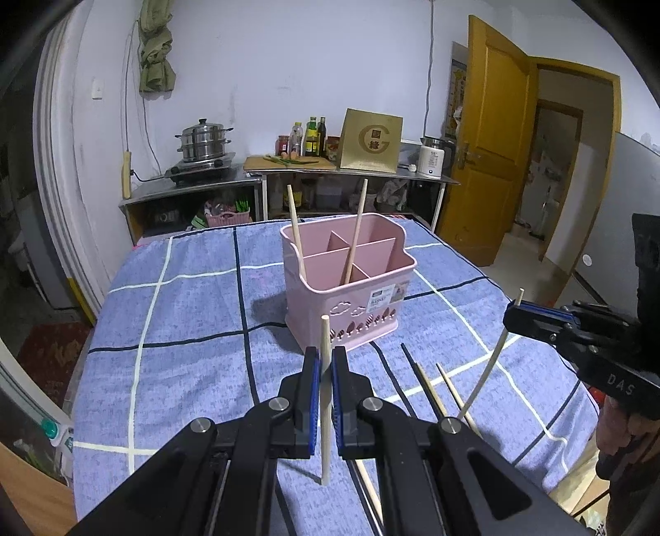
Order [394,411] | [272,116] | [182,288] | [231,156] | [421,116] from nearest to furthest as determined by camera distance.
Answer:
[394,411], [182,288], [231,156], [272,116], [421,116]

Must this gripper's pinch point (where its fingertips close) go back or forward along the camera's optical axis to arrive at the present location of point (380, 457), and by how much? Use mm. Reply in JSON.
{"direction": "back", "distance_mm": 71}

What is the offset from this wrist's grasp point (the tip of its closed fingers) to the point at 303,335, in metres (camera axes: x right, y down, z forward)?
(-0.028, 0.022, 0.171)

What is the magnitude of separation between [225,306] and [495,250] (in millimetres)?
2262

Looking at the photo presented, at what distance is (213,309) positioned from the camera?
0.358 meters

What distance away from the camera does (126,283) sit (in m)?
0.385

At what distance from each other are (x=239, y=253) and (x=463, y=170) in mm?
1477

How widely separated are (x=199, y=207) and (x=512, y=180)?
217.4 cm

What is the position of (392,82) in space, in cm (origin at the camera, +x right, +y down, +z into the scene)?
(43.0, -135.0, 120.9)

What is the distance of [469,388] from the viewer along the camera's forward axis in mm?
275

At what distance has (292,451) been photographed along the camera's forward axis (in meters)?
0.066

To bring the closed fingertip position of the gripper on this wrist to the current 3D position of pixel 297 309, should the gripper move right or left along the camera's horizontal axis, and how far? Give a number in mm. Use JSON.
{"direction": "left", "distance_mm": 35}

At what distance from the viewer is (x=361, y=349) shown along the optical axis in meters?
0.319

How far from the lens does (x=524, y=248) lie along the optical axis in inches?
96.65

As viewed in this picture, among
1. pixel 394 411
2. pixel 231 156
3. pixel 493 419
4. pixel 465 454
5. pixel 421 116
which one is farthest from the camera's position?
pixel 421 116

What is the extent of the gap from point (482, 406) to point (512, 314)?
0.640 feet

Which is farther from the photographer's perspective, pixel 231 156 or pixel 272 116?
pixel 272 116

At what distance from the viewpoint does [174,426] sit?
0.688ft

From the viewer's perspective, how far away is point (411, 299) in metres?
0.411

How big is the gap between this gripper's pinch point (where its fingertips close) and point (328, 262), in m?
0.168

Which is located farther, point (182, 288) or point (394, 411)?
point (182, 288)

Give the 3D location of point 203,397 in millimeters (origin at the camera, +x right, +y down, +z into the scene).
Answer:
(-140, 124, 244)

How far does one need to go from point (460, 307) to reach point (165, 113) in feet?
5.737

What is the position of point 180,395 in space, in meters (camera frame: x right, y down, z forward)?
(-0.171, 0.125, 0.241)

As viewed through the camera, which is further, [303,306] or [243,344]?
[243,344]

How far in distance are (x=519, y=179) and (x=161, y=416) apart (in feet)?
7.725

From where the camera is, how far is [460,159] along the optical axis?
125.1 centimetres
